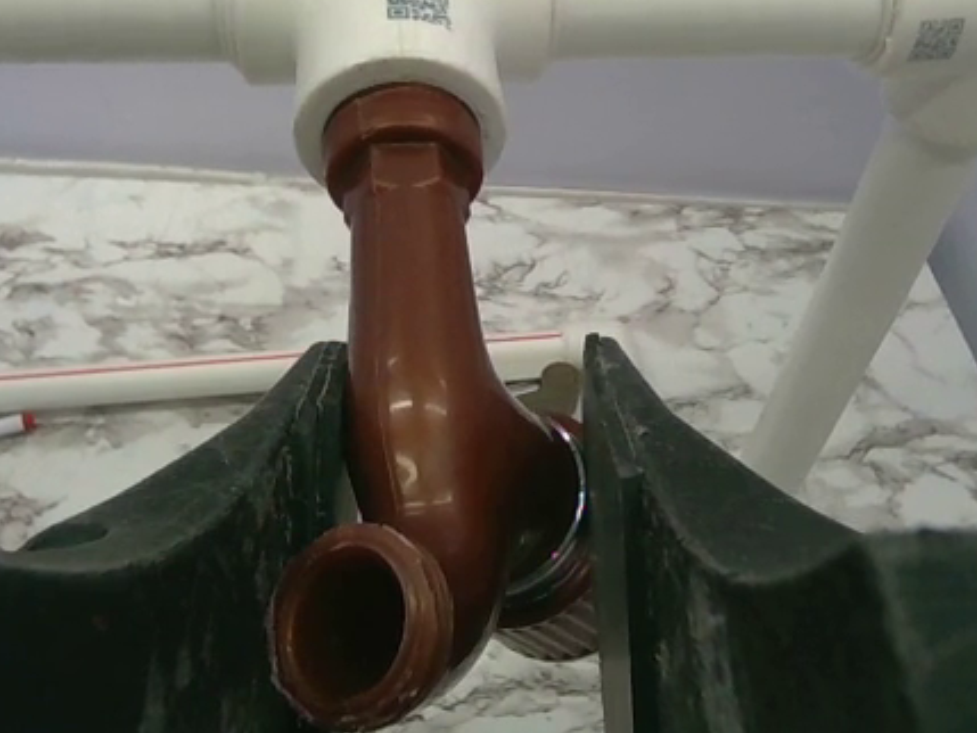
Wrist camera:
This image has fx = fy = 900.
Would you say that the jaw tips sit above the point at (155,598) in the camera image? Yes.
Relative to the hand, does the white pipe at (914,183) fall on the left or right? That's right.
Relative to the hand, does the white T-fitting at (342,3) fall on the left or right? That's left.
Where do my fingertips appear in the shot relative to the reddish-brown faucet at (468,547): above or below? In the shot, the fingertips are above the reddish-brown faucet at (468,547).
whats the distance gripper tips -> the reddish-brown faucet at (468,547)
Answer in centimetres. Estimated at 4.7 centimetres.
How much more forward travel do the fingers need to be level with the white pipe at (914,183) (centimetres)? Close to 8.0 centimetres.
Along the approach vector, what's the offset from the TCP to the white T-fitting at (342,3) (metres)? Approximately 0.052 metres.
